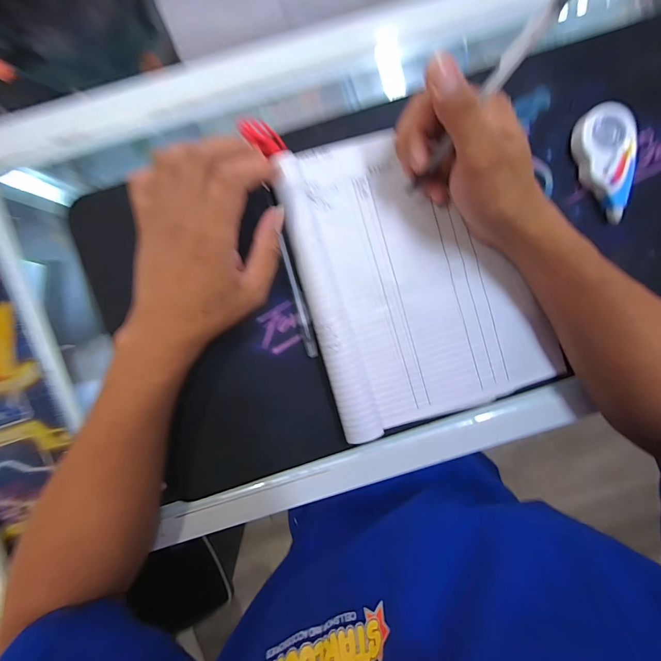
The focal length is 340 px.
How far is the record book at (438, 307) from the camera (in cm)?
29.5
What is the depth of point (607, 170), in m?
0.29
